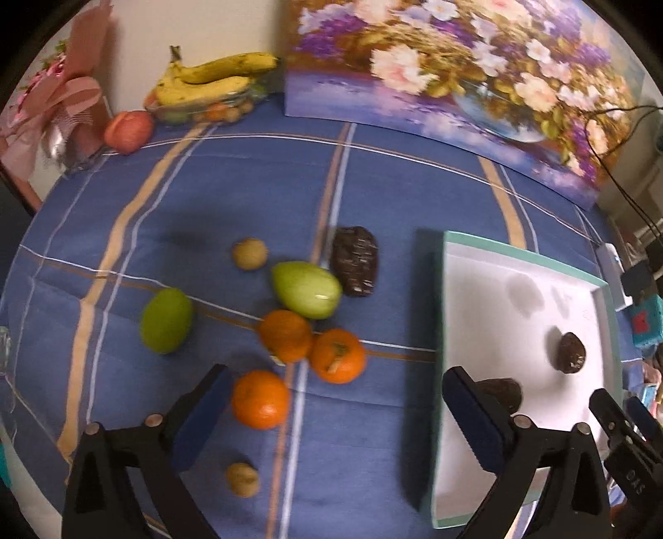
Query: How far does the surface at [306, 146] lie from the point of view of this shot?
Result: 0.26 metres
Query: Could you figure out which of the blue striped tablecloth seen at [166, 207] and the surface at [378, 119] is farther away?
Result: The surface at [378, 119]
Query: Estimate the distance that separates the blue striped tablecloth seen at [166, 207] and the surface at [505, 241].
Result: 0.36 metres
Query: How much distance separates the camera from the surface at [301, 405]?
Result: 0.16 metres
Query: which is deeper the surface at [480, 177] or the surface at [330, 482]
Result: The surface at [480, 177]
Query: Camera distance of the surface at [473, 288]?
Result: 0.20 metres
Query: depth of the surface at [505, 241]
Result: 0.22 metres
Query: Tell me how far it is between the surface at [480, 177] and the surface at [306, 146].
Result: 0.22 metres
